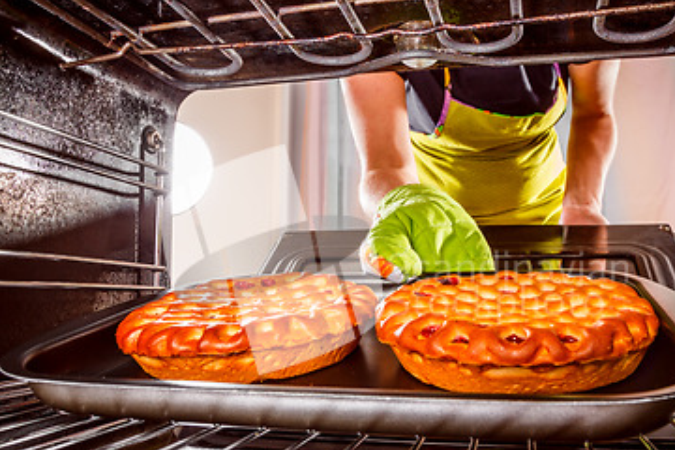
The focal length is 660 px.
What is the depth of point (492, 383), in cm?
43.8
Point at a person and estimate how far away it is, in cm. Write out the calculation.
Position in the image: (475, 158)
Opposite edges: (360, 195), (614, 115)
Span in the image = √((614 - 360)² + (195 - 115)²) = 266 px
Real span ≈ 40.9 cm
Distance from the camera = focal length · real span / span in the image = 660 · 40.9 / 266 = 101.5 cm
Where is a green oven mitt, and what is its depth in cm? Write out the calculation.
Position in the image: (422, 237)
Opposite edges: (368, 235), (488, 244)
Span in the image = √((488 - 368)² + (244 - 235)²) = 120 px
Real span ≈ 11.3 cm
Distance from the camera = focal length · real span / span in the image = 660 · 11.3 / 120 = 62.2 cm
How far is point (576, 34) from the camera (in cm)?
51.2
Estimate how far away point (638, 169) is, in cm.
138.8
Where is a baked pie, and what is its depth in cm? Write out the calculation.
Position in the image: (518, 330)
Opposite edges: (375, 330), (657, 330)
Span in the image = 657 - 375 = 282 px
Real span ≈ 19.3 cm
Distance from the camera = focal length · real span / span in the image = 660 · 19.3 / 282 = 45.2 cm
